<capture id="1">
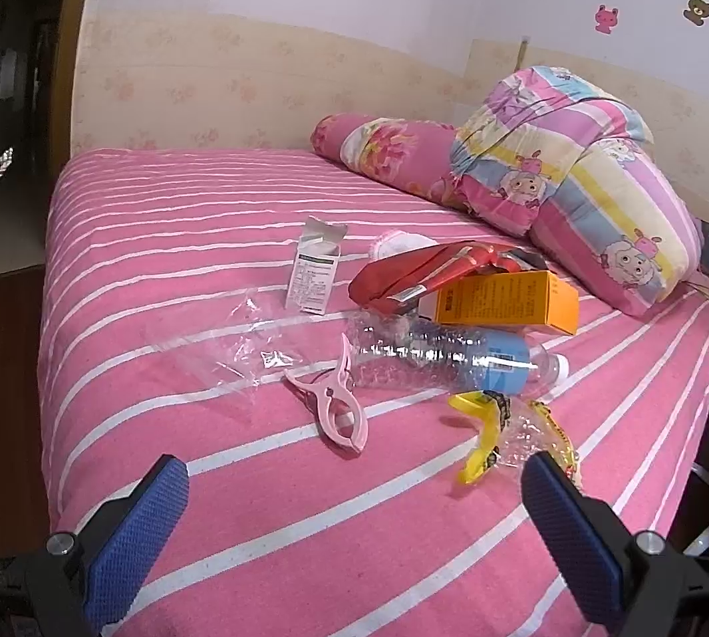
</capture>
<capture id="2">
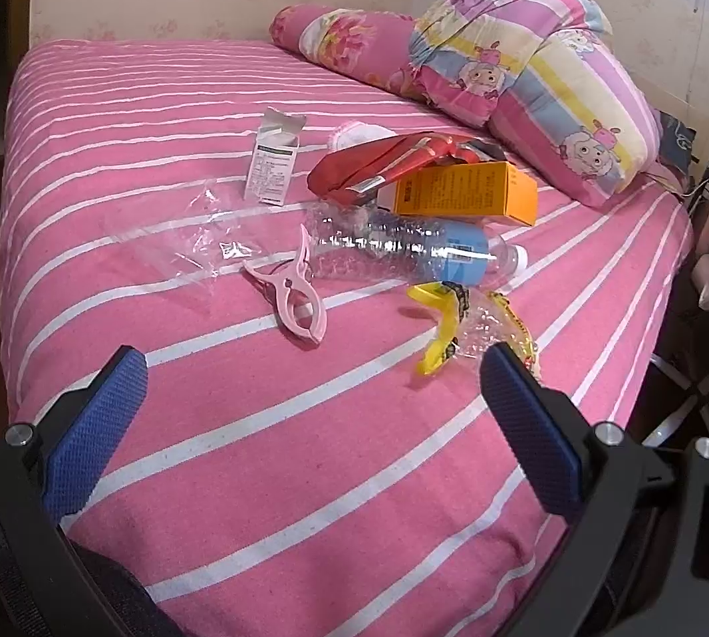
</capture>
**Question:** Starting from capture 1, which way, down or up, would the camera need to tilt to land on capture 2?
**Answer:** down

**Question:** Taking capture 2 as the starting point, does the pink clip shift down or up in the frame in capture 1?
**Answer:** down

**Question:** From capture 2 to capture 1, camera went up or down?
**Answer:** up

